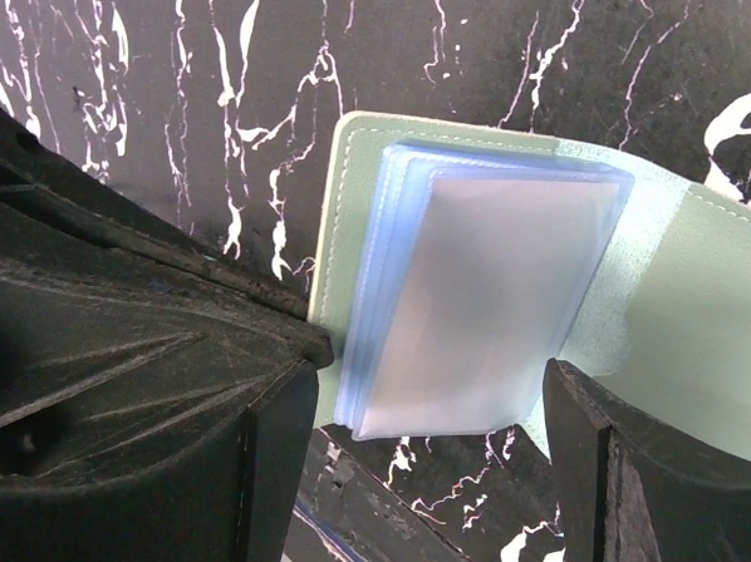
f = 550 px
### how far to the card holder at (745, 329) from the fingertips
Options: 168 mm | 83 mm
83 mm

